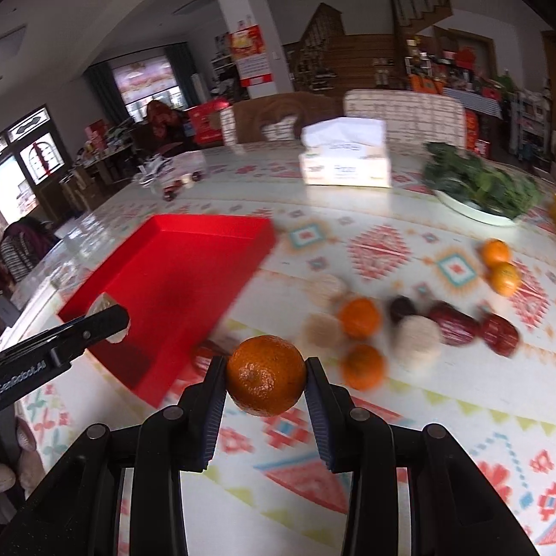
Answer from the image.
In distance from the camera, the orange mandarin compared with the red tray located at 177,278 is closer.
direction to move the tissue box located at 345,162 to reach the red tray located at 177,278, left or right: left
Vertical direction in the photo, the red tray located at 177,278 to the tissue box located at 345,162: up.
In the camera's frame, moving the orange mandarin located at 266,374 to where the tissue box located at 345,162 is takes 12.4 centimetres to the right, 23.2 centimetres up and 24.7 centimetres forward.
